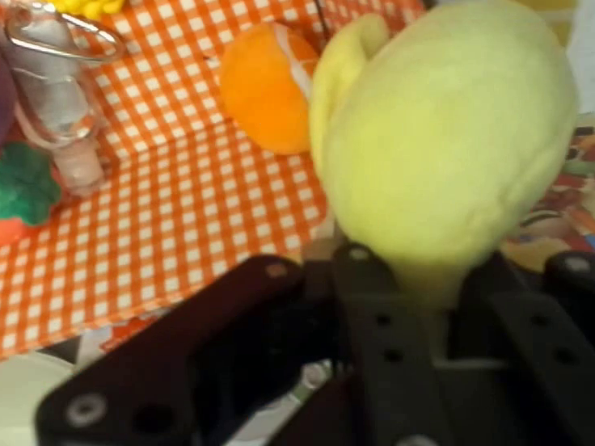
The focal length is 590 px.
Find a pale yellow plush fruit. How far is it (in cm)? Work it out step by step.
Location: (442, 115)
Opposite edges: (344, 231), (525, 7)
Size in the image = √((525 - 344)² + (231 - 7)²) = 288 px
Actual size ≈ 6.2 cm
Depth = focal length × actual size / size in the image = 590 × 6.2 / 288 = 12.7 cm
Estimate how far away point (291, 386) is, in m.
0.12
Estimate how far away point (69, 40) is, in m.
0.27
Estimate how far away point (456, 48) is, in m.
0.12
